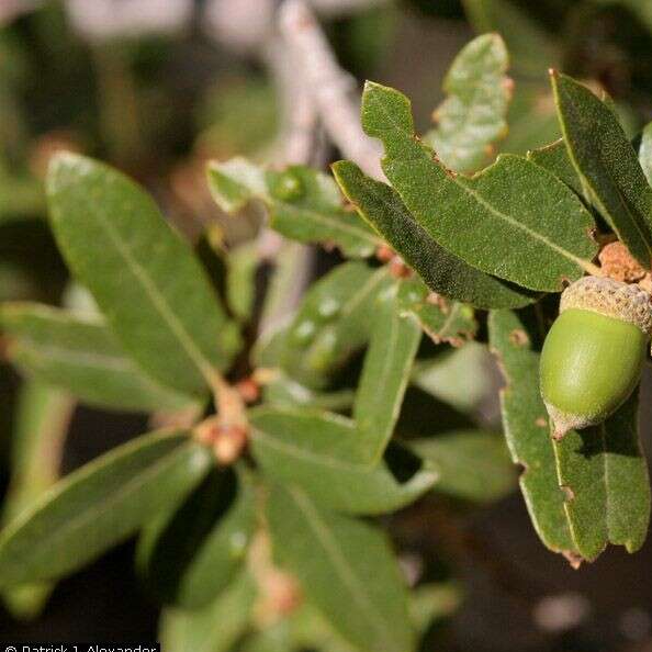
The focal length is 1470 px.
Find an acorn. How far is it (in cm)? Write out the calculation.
Pixel: (594, 351)
Edge pixels: (558, 438), (621, 282)
Size in the image = sqrt((621 - 558)^2 + (438 - 282)^2) = 168 px
Actual size: about 1.7 cm
Depth = focal length * actual size / size in the image = 1470 * 1.7 / 168 = 14.9 cm
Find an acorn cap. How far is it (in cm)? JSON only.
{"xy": [611, 301], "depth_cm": 14.8}
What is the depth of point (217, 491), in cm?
19.8
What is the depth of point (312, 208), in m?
0.175
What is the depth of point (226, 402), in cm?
19.6
